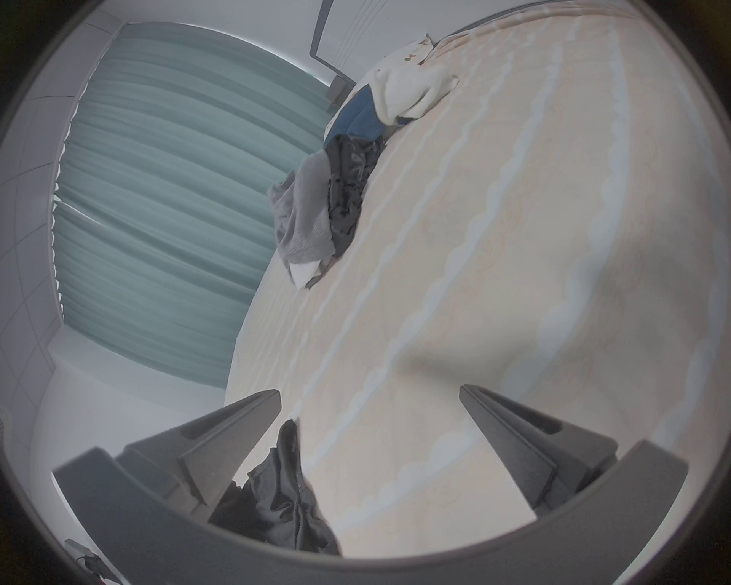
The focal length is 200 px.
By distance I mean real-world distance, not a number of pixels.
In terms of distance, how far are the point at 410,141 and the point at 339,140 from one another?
138 mm

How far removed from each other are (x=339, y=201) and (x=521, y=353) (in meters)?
0.300

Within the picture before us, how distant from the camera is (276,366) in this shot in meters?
0.361

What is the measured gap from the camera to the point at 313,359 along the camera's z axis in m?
0.248

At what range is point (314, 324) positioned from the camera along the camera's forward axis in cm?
28.1

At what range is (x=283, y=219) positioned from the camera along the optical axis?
1.013 feet

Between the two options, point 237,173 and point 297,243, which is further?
point 237,173

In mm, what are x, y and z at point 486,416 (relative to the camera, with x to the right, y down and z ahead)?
(49, 50, 64)

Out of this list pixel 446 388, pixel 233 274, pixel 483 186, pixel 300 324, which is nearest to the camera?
pixel 446 388

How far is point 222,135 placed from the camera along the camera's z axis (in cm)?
91.0

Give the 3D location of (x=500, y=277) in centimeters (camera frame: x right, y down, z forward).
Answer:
(8.0, -0.9, 10.2)

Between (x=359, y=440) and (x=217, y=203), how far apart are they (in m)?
1.658

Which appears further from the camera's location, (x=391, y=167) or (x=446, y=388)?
(x=391, y=167)

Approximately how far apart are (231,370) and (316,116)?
1846mm

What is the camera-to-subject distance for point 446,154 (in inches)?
7.02

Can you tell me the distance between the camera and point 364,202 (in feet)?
0.986

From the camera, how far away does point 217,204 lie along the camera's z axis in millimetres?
1152

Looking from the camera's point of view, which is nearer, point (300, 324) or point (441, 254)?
point (441, 254)

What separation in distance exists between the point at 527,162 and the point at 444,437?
0.629 feet

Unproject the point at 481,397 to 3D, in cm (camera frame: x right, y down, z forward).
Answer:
(5.0, 4.5, 7.1)

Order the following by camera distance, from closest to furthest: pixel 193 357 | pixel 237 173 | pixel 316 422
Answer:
pixel 316 422
pixel 237 173
pixel 193 357

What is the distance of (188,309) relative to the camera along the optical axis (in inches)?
57.23

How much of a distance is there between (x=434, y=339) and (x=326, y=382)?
0.453 ft
